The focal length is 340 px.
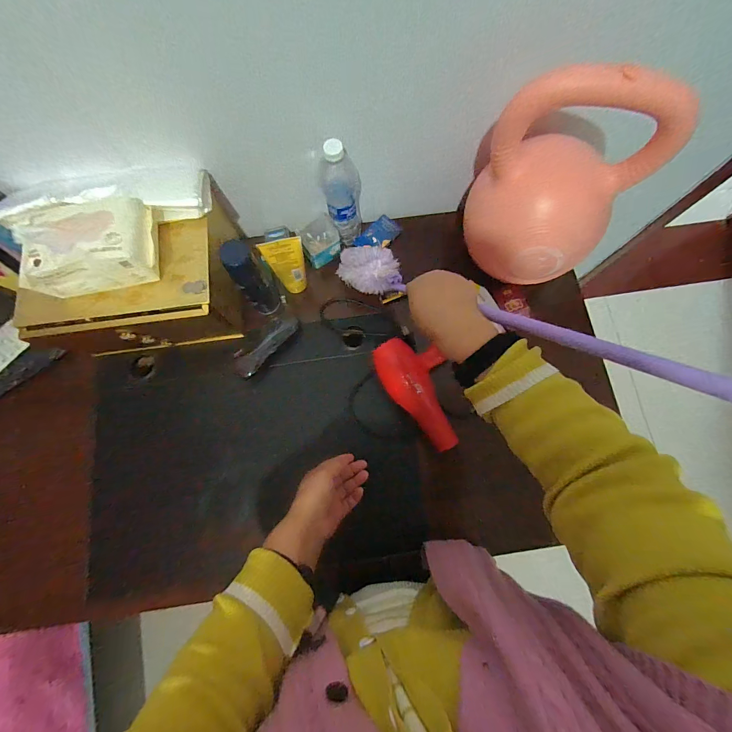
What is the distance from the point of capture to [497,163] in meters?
0.537

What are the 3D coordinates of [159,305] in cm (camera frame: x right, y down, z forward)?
(-33.0, -9.7, 54.8)

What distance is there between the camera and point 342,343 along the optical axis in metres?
0.709

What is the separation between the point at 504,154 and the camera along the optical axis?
52.2 centimetres

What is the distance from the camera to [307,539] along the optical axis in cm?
40.7

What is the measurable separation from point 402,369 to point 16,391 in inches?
30.14

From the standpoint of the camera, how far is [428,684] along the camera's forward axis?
0.768ft

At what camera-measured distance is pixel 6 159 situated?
566mm

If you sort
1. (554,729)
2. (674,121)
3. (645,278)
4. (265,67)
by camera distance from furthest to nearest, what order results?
(645,278) → (265,67) → (674,121) → (554,729)

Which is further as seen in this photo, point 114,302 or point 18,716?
point 18,716

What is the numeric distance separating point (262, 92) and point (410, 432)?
81.8 centimetres

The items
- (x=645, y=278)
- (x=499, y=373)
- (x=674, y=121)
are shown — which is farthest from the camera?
(x=645, y=278)

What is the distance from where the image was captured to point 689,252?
101.1cm

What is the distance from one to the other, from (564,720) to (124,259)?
63.9cm

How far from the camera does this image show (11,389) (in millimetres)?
680

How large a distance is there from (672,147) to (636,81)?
0.411 ft

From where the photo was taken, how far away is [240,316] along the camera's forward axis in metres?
0.688

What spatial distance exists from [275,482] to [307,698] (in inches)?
15.98

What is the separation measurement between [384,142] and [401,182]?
0.354ft

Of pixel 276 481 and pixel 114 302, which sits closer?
pixel 114 302

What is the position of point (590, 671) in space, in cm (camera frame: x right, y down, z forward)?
(14.0, 19.0, 21.4)

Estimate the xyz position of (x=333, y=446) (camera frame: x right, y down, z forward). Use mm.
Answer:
(-64, 158, 670)
